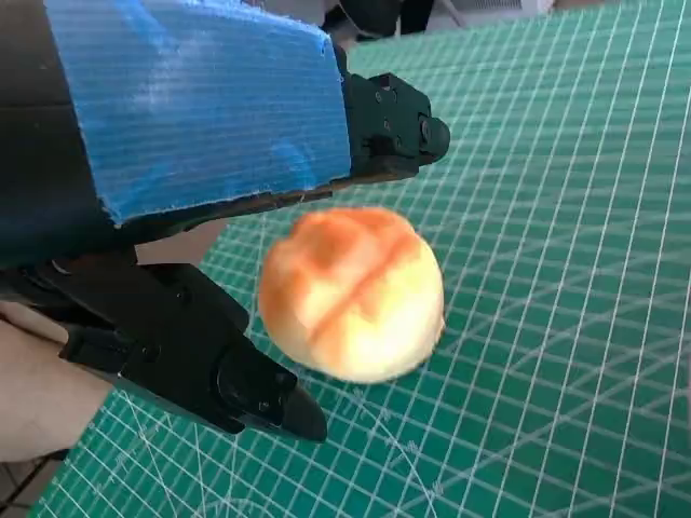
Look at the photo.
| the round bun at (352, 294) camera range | 15 centimetres. |
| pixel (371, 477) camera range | 15 centimetres. |
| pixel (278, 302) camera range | 16 centimetres. |
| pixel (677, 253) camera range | 15 centimetres. |
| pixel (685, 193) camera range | 16 centimetres. |
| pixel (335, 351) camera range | 15 centimetres. |
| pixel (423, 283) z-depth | 15 centimetres. |
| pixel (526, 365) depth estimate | 15 centimetres. |
